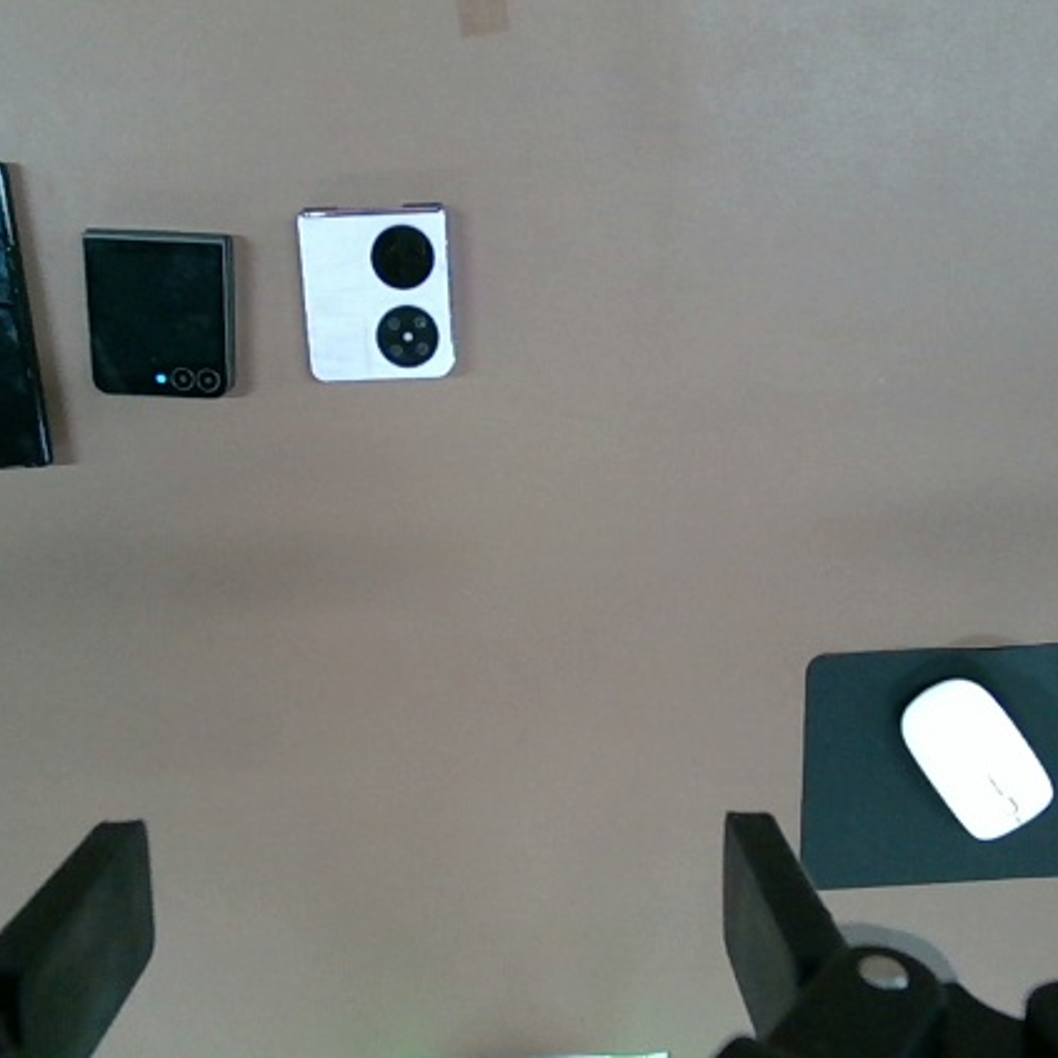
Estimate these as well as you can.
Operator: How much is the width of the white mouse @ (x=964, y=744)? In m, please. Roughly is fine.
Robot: About 0.06 m
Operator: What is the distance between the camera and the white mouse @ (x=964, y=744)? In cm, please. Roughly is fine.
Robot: About 55 cm
